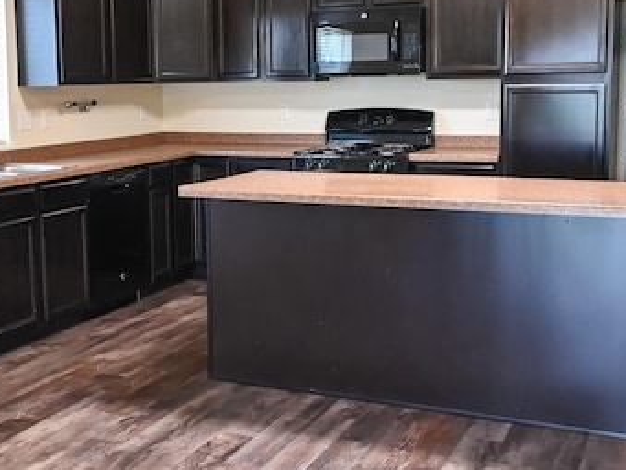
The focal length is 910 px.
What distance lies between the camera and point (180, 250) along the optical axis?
5.95 metres

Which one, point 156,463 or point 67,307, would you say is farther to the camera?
point 67,307

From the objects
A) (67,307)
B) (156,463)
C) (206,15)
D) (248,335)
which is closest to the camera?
(156,463)

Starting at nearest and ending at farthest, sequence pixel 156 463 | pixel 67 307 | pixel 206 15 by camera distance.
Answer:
pixel 156 463, pixel 67 307, pixel 206 15

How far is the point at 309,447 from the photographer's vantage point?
3392 mm

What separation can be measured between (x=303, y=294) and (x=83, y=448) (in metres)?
1.10

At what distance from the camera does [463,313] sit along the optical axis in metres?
3.62

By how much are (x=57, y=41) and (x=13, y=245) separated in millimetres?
1337

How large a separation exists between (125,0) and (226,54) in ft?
2.60

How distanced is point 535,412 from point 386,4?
2.99 m

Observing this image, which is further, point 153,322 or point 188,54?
point 188,54

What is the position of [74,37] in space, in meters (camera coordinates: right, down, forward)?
(-1.40, -1.16, 5.18)

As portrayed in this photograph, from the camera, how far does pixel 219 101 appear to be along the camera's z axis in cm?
657

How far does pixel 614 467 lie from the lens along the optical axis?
323 cm

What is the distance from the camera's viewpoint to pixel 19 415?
367 cm

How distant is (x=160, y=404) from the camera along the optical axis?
12.5ft

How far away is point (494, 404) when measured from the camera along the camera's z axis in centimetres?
363

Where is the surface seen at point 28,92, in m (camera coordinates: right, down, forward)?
(-1.69, -0.85, 5.26)

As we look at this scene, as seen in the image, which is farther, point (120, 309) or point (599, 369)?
point (120, 309)

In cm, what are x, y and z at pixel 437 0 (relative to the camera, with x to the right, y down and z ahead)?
(76, -143, 552)

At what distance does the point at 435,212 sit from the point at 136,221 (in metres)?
2.42

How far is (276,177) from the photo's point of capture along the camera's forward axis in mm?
4251

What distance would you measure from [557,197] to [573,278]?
0.30m
